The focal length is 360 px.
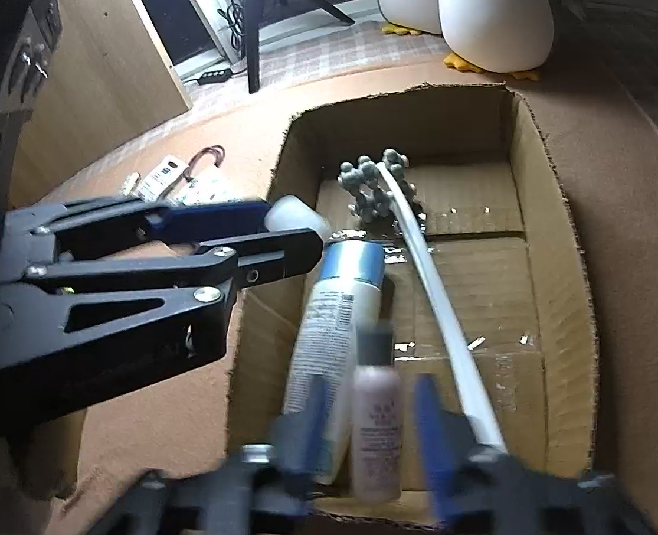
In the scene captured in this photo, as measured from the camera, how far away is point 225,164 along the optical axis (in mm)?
370

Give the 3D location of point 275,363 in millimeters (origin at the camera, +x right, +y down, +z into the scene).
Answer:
(-33, 56, 211)

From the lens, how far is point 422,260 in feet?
0.537

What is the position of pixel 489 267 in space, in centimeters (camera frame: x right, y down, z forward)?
(10.2, -0.1, 21.9)

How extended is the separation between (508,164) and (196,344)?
0.255m

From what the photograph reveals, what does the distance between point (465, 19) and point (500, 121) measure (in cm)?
12.7

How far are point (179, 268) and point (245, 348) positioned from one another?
0.101 metres

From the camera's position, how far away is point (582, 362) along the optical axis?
132 mm

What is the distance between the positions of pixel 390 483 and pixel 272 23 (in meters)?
0.625

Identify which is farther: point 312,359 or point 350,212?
point 350,212

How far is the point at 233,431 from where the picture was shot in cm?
16.5

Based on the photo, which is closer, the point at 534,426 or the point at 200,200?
the point at 534,426

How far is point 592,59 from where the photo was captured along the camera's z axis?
0.960 feet

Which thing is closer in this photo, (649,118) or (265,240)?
(265,240)

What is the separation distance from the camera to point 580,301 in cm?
14.0

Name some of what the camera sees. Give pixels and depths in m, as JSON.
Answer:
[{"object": "white bottle", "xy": [331, 336], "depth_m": 0.196}, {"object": "cap", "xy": [295, 218], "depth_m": 0.174}]

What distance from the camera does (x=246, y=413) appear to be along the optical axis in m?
0.177

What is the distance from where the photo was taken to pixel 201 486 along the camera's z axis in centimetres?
6.7
